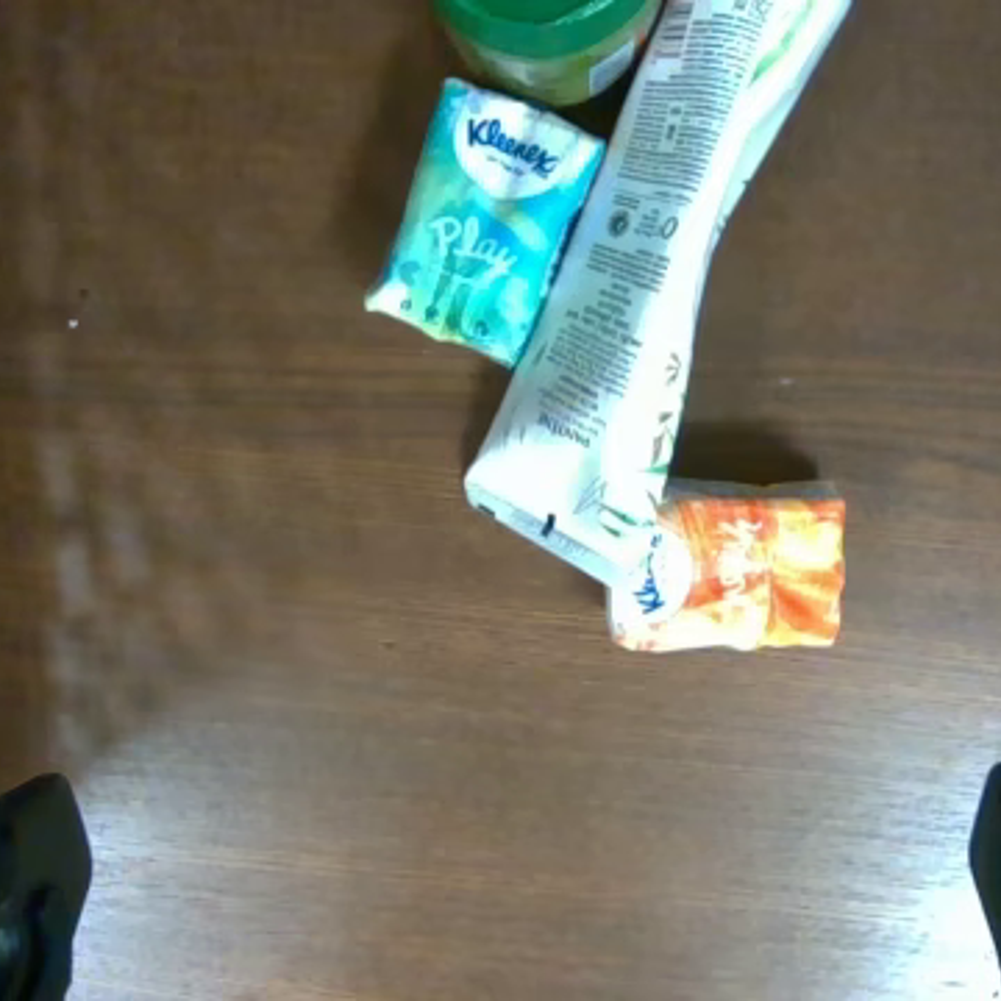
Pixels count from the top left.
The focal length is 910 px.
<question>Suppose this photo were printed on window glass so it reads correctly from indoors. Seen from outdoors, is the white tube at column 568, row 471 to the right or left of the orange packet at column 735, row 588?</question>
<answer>right</answer>
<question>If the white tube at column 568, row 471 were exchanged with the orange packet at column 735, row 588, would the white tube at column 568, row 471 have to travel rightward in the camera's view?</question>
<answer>yes</answer>
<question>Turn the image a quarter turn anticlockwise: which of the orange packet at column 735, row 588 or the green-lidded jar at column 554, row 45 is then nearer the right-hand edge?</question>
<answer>the orange packet</answer>
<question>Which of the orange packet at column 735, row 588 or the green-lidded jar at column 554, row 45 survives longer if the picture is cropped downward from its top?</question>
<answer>the orange packet</answer>
